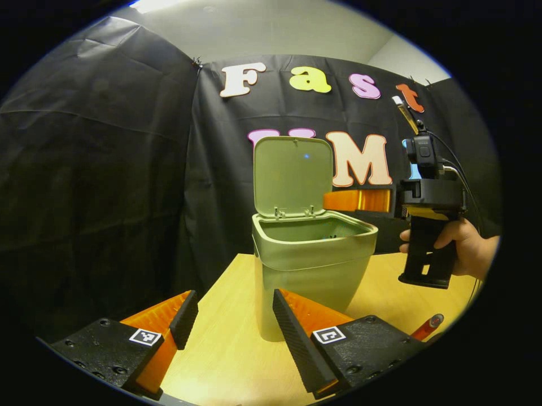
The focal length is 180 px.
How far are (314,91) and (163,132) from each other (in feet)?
2.673

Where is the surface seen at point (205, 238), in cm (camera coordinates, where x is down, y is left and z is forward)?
(24.0, 37.4, 96.8)

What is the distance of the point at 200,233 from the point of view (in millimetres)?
957

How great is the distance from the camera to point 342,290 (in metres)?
0.266

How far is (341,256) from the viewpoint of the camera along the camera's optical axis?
0.242 metres

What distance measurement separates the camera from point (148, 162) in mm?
580

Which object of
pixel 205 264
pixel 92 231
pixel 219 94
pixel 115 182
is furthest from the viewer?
pixel 205 264

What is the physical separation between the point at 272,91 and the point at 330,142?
44.5cm

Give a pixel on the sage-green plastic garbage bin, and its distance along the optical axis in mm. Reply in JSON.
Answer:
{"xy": [314, 265], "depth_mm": 235}

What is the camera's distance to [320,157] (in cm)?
41.2

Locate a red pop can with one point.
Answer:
(428,326)

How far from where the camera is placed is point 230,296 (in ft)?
1.473

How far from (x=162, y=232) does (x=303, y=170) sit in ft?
2.264

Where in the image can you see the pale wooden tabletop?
(223, 361)

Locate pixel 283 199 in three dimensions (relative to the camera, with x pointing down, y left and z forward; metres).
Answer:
(-0.010, -0.030, 0.434)

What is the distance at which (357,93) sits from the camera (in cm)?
74.5

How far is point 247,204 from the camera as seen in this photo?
0.911 metres

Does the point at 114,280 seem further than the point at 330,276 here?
Yes

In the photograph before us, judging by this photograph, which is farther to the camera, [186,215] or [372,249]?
[186,215]

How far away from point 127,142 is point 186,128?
0.431m
